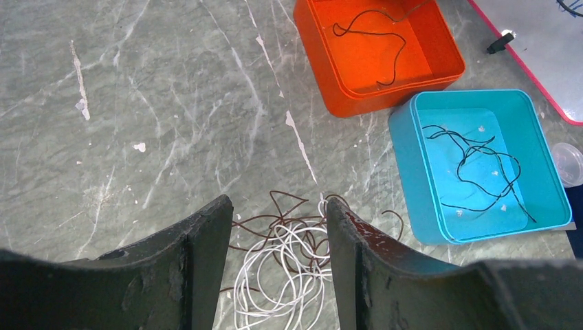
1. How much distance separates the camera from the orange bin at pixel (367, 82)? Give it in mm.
415 millimeters
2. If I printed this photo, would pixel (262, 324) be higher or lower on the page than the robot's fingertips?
Lower
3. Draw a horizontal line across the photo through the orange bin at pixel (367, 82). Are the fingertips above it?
No
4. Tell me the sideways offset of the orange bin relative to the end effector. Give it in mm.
Right: 111 millimeters
